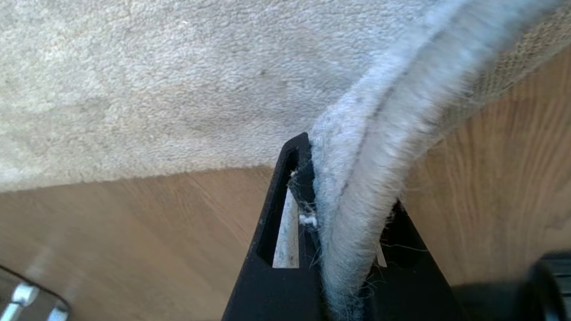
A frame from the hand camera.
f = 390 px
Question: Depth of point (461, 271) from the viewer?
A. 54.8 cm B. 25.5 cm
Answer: A

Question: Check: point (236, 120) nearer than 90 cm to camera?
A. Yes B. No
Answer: A

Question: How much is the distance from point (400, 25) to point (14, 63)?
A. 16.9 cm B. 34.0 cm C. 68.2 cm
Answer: B

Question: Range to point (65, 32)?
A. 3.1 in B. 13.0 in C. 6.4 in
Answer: B

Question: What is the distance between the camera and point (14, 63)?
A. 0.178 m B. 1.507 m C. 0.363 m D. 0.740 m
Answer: C

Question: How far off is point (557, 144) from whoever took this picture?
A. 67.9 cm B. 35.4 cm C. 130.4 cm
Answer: B

